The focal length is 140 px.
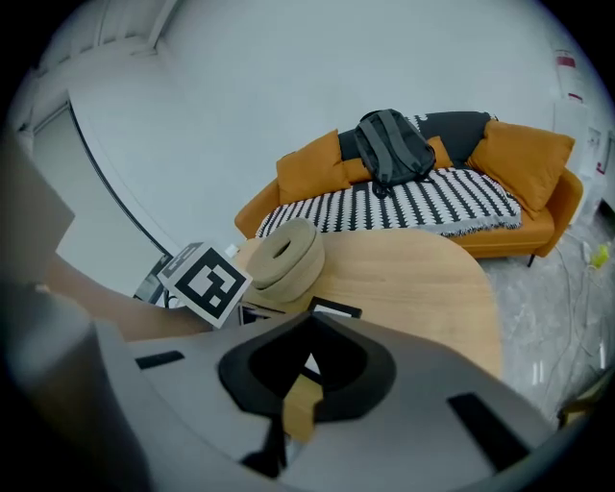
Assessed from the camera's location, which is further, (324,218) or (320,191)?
(320,191)

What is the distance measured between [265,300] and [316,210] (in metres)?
0.52

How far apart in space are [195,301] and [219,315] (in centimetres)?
2.7

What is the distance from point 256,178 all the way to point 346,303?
1444mm

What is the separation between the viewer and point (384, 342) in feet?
0.20

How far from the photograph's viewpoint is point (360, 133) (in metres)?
0.67

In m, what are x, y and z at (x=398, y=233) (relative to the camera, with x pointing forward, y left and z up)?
(0.343, -0.226, 0.027)

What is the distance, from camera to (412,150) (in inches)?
20.52

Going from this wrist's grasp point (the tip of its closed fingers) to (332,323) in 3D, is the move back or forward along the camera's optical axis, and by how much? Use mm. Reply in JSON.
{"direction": "back", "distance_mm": 20}

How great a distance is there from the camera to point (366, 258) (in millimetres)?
339

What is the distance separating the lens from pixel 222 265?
0.441 feet

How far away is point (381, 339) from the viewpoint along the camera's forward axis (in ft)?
0.21

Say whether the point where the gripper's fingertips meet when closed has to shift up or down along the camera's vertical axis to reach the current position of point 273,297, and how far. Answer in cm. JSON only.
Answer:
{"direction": "down", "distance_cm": 7.1}

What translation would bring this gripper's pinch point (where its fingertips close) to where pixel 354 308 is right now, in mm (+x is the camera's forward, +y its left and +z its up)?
(151, -89, -70)

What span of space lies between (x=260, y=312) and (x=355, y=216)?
0.53 meters

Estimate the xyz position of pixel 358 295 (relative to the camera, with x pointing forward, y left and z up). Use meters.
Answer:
(0.285, -0.100, -0.107)

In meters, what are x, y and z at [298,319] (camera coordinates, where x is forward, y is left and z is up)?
(0.092, 0.009, -0.051)

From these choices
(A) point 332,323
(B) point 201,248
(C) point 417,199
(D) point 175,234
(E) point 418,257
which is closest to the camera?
(A) point 332,323

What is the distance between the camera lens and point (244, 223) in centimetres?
82.5

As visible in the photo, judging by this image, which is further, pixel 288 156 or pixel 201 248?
pixel 288 156

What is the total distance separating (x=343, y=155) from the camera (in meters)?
0.80

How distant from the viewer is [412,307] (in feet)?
0.72

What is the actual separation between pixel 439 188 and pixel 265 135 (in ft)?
3.99

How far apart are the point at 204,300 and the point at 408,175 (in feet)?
2.58

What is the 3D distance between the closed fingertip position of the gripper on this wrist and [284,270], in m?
0.20

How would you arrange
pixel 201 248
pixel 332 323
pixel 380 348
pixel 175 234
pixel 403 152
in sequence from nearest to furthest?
1. pixel 380 348
2. pixel 332 323
3. pixel 201 248
4. pixel 403 152
5. pixel 175 234

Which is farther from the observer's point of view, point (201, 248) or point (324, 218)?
point (324, 218)
